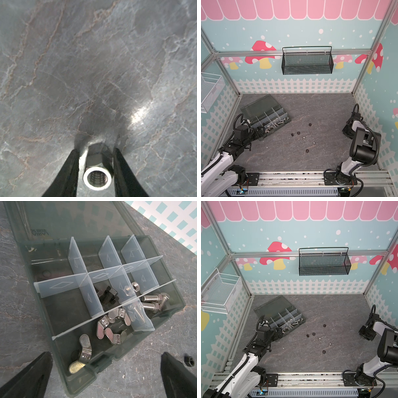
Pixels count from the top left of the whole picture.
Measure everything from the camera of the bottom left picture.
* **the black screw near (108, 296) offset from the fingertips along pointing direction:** 13 cm
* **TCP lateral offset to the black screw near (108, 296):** 1 cm right
